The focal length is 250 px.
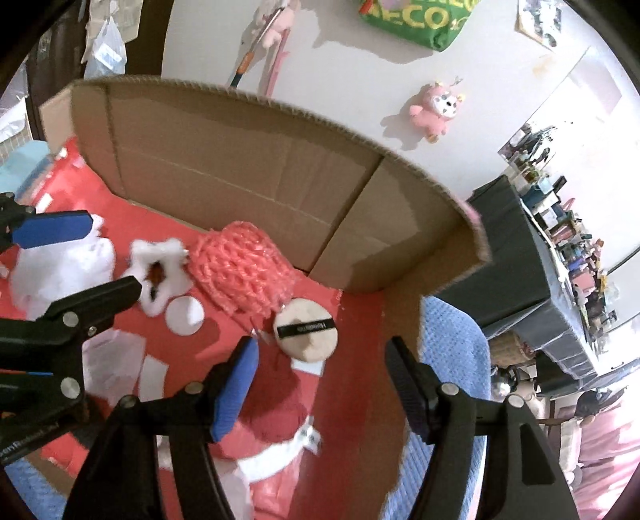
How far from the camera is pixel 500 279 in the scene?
0.667 meters

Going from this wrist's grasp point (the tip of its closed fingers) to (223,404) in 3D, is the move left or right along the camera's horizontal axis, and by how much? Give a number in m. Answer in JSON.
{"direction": "left", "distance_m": 0.033}

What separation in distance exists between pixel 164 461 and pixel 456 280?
20.9 cm

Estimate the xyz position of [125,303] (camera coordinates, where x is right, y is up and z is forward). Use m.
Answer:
(-0.103, -0.014, 0.098)

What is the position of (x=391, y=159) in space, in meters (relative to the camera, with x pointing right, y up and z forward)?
(0.037, 0.062, 0.115)

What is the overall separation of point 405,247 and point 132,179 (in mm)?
243

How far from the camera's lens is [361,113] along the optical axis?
33.59 inches

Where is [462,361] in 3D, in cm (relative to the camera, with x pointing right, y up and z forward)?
(17.4, -10.3, 25.3)

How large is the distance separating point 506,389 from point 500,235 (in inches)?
35.40

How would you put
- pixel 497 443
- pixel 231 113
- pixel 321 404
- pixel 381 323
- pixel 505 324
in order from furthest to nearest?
pixel 505 324, pixel 381 323, pixel 321 404, pixel 231 113, pixel 497 443

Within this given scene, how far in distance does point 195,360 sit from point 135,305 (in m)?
0.067

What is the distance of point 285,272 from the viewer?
0.543 ft

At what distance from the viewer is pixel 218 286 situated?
0.503 ft

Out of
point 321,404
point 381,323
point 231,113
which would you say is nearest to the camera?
point 231,113

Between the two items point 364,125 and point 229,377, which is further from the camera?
point 364,125

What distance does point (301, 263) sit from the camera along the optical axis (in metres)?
0.211

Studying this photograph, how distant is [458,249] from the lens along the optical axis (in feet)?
0.443

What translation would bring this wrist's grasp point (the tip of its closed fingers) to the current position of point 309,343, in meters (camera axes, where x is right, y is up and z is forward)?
(-0.009, -0.013, 0.051)

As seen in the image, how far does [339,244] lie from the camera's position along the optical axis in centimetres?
17.9

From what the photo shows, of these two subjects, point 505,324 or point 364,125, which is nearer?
point 505,324

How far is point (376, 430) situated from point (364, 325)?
9.2 cm

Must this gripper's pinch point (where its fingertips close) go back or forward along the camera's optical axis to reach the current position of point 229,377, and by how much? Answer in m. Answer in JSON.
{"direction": "back", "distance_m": 0.051}

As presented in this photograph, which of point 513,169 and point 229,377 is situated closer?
point 229,377

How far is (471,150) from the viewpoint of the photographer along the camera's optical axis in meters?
0.803

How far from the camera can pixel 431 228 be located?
144mm

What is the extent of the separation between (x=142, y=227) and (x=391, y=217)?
0.705 feet

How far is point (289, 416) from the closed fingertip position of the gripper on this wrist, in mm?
58
